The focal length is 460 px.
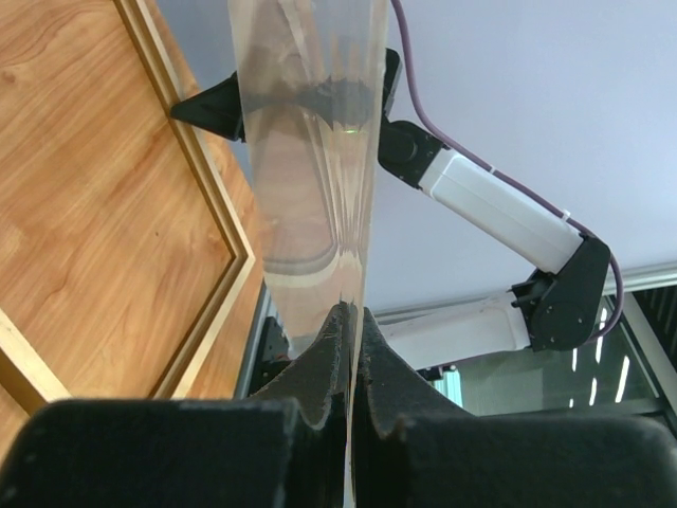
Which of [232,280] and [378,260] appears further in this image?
[378,260]

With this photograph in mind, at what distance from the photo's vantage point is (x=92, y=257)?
1.213 ft

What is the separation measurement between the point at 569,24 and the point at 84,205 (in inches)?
23.60

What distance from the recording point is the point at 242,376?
562 mm

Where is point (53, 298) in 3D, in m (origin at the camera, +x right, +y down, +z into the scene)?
(-0.201, 0.032, 0.327)

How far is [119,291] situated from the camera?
15.34 inches

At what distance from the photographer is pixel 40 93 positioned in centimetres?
35.0

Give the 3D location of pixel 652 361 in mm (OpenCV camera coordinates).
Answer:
(2682, 919, 3764)

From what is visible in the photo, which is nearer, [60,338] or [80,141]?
[60,338]

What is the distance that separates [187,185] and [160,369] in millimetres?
210

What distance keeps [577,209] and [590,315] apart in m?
0.351

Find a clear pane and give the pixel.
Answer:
[316,159]

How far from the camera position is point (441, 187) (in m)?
0.486

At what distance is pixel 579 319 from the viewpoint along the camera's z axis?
474 mm

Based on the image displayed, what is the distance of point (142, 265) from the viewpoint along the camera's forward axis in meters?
0.426

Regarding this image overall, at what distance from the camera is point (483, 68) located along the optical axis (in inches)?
24.41

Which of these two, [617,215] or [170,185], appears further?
[617,215]

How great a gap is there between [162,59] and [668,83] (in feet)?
2.157
